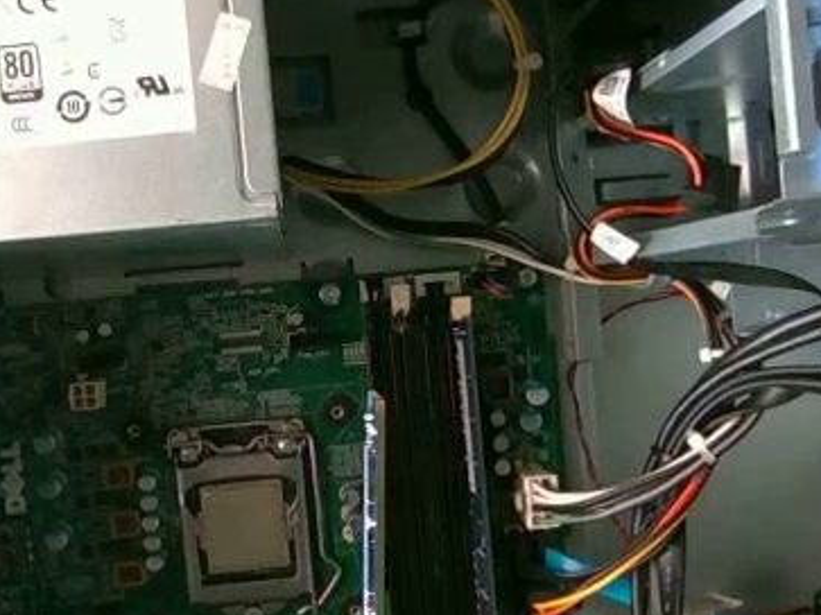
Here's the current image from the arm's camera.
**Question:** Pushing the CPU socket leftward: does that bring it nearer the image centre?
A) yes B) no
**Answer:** B

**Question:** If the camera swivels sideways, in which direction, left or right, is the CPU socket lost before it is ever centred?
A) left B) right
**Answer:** B

